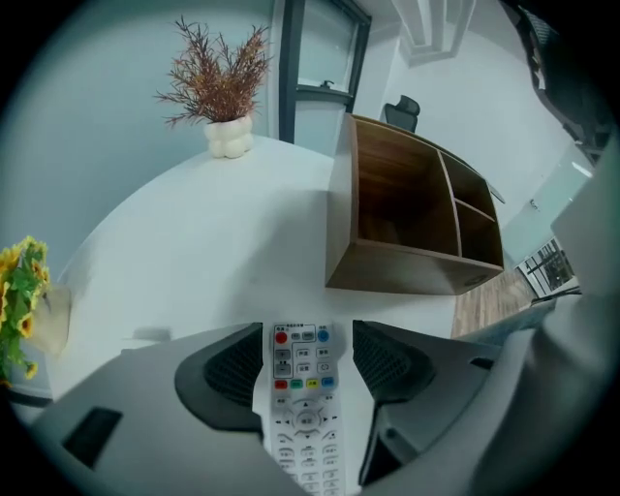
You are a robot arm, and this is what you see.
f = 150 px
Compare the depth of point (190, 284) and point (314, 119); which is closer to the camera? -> Point (190, 284) is in front.
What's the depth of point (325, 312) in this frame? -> The camera is 124mm from point (325, 312).
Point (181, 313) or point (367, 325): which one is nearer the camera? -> Point (367, 325) is in front.
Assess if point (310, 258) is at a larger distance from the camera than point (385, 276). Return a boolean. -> true
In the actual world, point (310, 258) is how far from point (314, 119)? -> My estimate is 1347mm.
